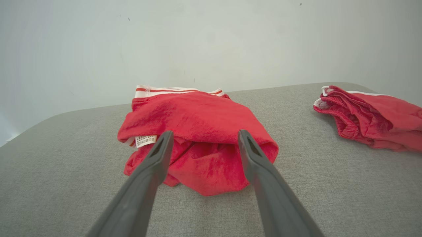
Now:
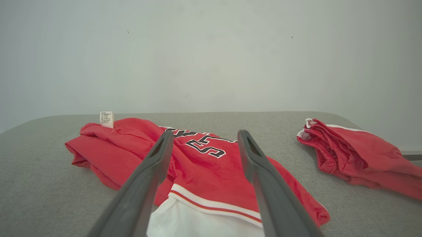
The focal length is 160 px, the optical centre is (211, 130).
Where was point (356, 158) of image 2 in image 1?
[379, 120]
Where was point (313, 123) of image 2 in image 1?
[330, 90]
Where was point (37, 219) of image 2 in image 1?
[66, 203]
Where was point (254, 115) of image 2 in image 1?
[265, 91]
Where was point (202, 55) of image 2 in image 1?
[206, 34]
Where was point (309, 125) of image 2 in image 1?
[326, 94]
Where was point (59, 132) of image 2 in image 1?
[76, 125]
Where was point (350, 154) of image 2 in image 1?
[372, 117]
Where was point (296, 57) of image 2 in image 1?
[307, 25]
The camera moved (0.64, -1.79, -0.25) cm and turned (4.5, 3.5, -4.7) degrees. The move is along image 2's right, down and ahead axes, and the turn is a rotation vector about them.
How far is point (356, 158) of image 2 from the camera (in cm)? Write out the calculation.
In image 1: (379, 120)
Lens distortion: too large to triangulate
Depth by eye ~ 21.0 cm
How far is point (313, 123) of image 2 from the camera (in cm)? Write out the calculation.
In image 1: (330, 90)
Lens distortion: small
With the camera's turn undone = (330, 90) rotated by (-4.5, -3.5, 4.7) degrees = (316, 113)
Shift in y = 113 - 123 = -10 px
Pixels from centre = 113 - 130 = -17 px
Depth = (focal length * move down - pixels from centre * move ahead) / shift = (160 * (-1.79) - (-17) * (-0.25)) / (-10) = (-286.4 - 4.25) / (-10) = -290.65 / (-10) = 29.1 cm
